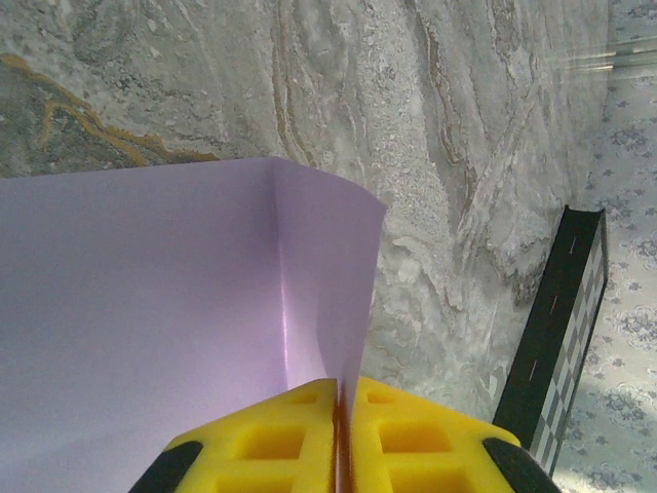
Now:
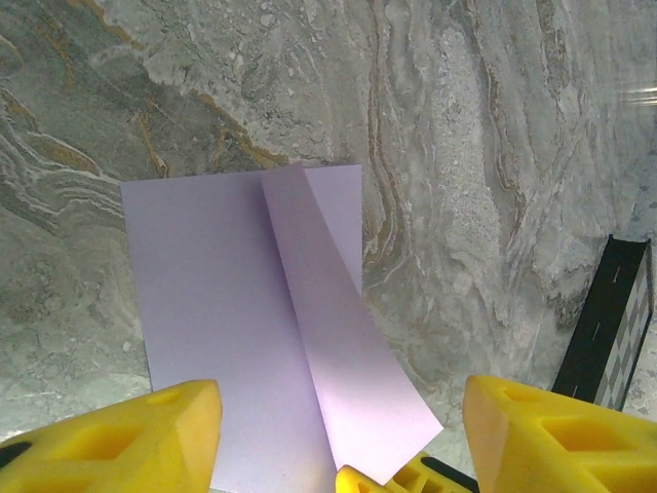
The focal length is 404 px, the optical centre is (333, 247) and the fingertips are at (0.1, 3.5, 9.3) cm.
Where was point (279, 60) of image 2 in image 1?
[132, 8]
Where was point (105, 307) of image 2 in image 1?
out of view
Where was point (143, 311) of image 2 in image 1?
out of view
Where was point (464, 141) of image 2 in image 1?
[401, 111]
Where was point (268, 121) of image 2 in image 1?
[124, 92]
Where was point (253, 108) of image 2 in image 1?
[96, 74]
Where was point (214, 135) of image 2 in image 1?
[34, 112]
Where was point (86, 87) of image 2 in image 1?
out of view
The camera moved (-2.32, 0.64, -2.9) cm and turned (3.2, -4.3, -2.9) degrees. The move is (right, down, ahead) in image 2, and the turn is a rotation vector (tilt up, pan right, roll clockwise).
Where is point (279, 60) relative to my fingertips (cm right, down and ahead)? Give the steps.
Same point in image 1: (132, 8)
Lens distortion: small
Without the rotation = (132, 8) rotated by (-3.2, 4.3, 2.9) degrees = (185, 36)
Parallax in x = 185 − 279 = -94 px
Pixels from centre = 185 − 333 = -148 px
Depth = (focal length × move right − pixels from centre × move ahead) ÷ parallax = (404 × (-2.32) − (-148) × (-2.9)) ÷ (-94) = (-937.28 − 429.2) ÷ (-94) = -1366.48 ÷ (-94) = 14.5 cm
Right of the camera = (x − centre x) × depth ÷ focal length = (279 − 333) × 14.5 ÷ 404 = -1.9 cm
Down from the camera = (y − centre y) × depth ÷ focal length = (60 − 247) × 14.5 ÷ 404 = -6.7 cm
Offset = (right, down, depth) − fingertips = (-1.9, -6.7, 14.5) − (0.1, 3.5, 9.3) = (-2.0, -10.2, 5.2) cm
Is that point where the fingertips would close? no
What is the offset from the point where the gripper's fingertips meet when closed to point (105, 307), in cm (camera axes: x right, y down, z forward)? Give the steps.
Same point in image 1: out of view, so can't triangulate
Estimated depth ≈ 11.6 cm
Right of the camera = (x − centre x) × depth ÷ focal length = (105 − 333) × 11.6 ÷ 404 = -6.5 cm
Down from the camera = (y − centre y) × depth ÷ focal length = (307 − 247) × 11.6 ÷ 404 = 1.7 cm
Offset = (right, down, depth) − fingertips = (-6.5, 1.7, 11.6) − (0.1, 3.5, 9.3) = (-6.6, -1.8, 2.3) cm
Is that point where the fingertips would close? no
